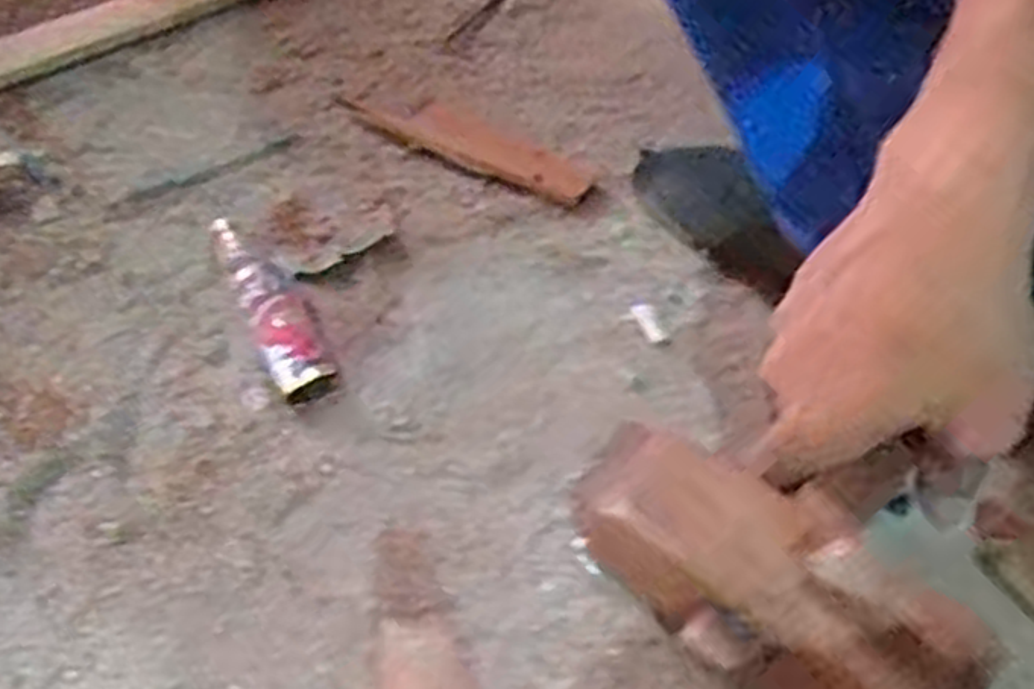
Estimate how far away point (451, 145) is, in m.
0.61
